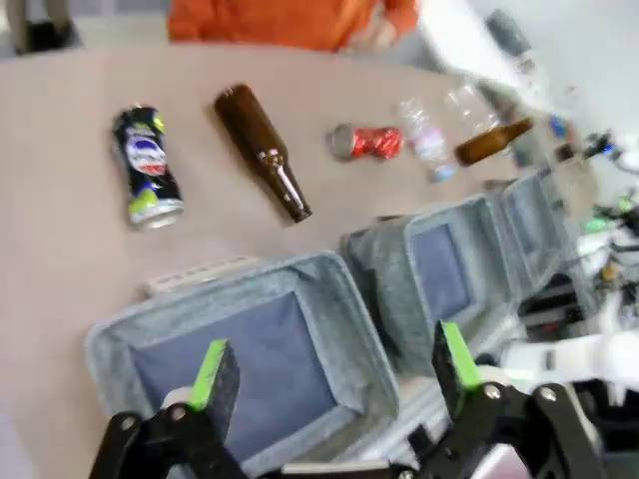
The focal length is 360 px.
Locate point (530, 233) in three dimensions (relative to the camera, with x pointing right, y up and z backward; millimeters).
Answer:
(558, 31, -846)

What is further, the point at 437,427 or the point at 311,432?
the point at 437,427

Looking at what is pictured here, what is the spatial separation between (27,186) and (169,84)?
0.23 m

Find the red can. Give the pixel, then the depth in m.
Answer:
(365, 141), 0.531 m

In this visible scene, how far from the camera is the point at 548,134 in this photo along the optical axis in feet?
5.19

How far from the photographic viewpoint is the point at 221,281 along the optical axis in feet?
1.06

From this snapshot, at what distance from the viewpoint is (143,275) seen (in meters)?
0.35

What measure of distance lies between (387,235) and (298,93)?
10.89 inches

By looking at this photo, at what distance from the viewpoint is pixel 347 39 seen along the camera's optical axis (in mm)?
659

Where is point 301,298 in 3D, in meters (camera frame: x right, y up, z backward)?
(-0.023, -0.066, -0.439)

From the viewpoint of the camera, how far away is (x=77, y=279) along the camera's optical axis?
1.029 ft

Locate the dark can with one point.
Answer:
(147,168)

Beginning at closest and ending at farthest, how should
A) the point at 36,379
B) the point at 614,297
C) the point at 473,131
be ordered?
the point at 36,379 → the point at 473,131 → the point at 614,297

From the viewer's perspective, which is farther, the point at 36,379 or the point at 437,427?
the point at 437,427

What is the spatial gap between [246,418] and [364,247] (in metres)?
0.26

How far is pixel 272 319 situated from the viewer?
41.7cm

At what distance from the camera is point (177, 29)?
1.839ft

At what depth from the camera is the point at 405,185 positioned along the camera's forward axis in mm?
624

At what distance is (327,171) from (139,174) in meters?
0.28
